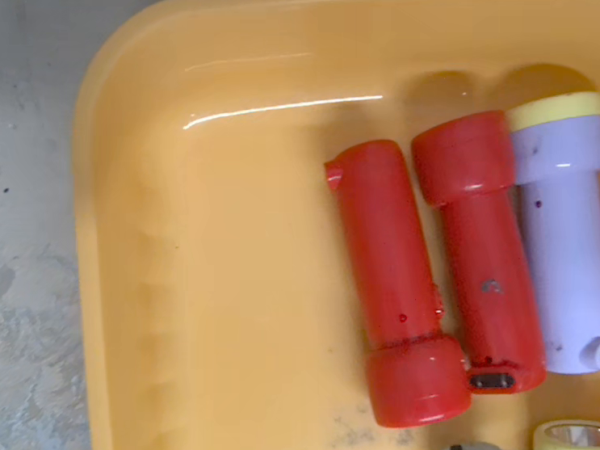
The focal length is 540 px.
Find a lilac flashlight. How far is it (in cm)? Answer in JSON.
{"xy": [555, 126], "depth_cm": 24.0}
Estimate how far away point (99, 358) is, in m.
0.20
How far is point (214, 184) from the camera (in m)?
0.27
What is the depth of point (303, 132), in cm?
27.0
